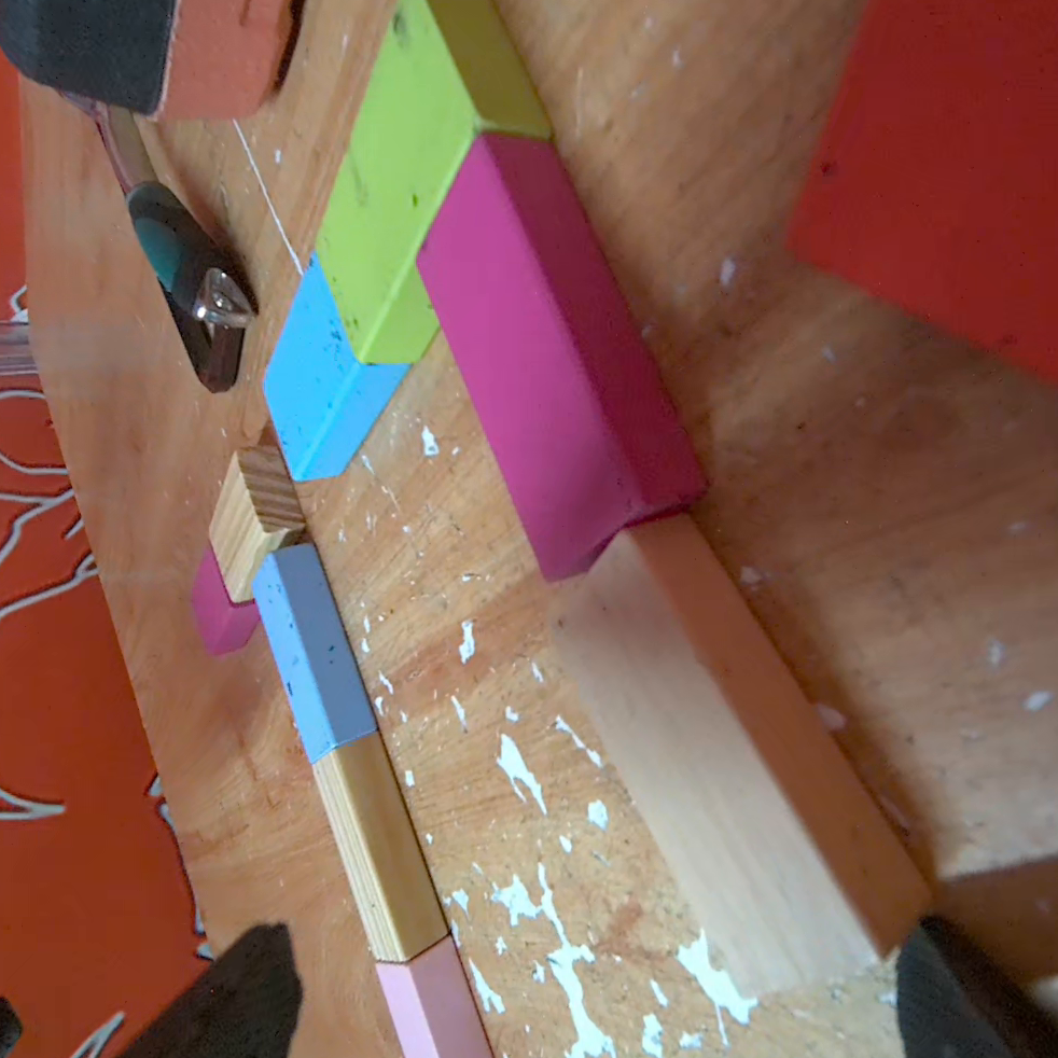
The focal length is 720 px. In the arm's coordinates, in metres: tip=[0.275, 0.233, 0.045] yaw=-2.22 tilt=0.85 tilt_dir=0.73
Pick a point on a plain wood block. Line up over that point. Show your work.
Plain wood block: at (709, 768)
Where the gripper would land: (703, 888)
Offset right in the image ≈ 0.000 m
Offset up in the image ≈ 0.019 m
Image right, in the arm's axes = (cos(yaw), sin(yaw)) = (cos(-2.22), sin(-2.22)) = (-0.605, -0.797)
Image up, in the arm's axes = (-sin(yaw), cos(yaw)) = (0.797, -0.605)
Move = offset right × image right + offset up × image up = 0.000 × (-0.605, -0.797) + 0.019 × (0.797, -0.605) = (0.015, -0.011) m
Goal = tip + move = (0.275, 0.233) + (0.015, -0.011) = (0.290, 0.222) m
Distance to move = √(0.015² + (-0.011)²) = 0.019 m
Already lined up (within 0.02 m)? 0.019 < 0.02, so yes
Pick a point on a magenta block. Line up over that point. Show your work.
Magenta block: at (551, 352)
Where the gripper would land: (703, 888)
Offset right in the image ≈ -0.032 m
Offset up in the image ≈ 0.070 m
Image right, in the arm's axes = (cos(yaw), sin(yaw)) = (cos(-2.22), sin(-2.22)) = (-0.605, -0.797)
Image up, in the arm's axes = (-sin(yaw), cos(yaw)) = (0.797, -0.605)
Move = offset right × image right + offset up × image up = -0.032 × (-0.605, -0.797) + 0.070 × (0.797, -0.605) = (0.075, -0.017) m
Goal = tip + move = (0.275, 0.233) + (0.075, -0.017) = (0.350, 0.216) m
Distance to move = √(0.075² + (-0.017)²) = 0.077 m
Already lined up (within 0.02 m)? 0.077 ≥ 0.02, so no
